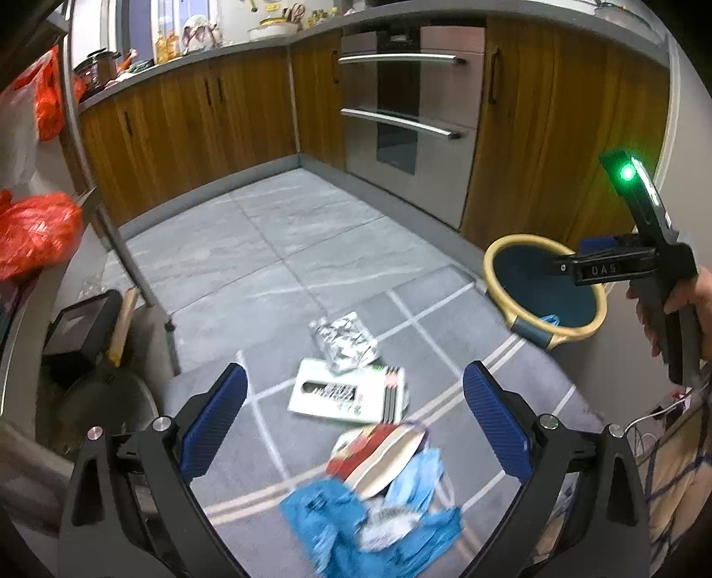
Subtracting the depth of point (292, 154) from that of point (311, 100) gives -350 millimeters.
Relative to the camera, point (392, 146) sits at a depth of 819 millimeters.
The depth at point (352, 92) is 819 millimeters.
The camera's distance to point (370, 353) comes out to 337 millimeters.
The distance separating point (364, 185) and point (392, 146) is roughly 274 millimeters.
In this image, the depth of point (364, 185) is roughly 1075 millimeters.
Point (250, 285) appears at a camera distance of 797 millimeters.
